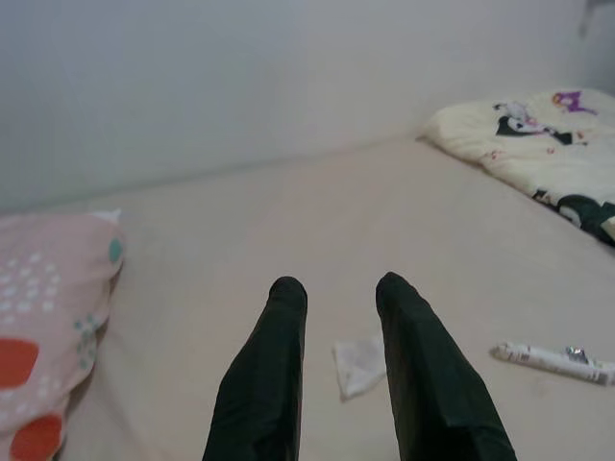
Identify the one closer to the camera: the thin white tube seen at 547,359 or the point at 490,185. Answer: thin white tube seen at 547,359
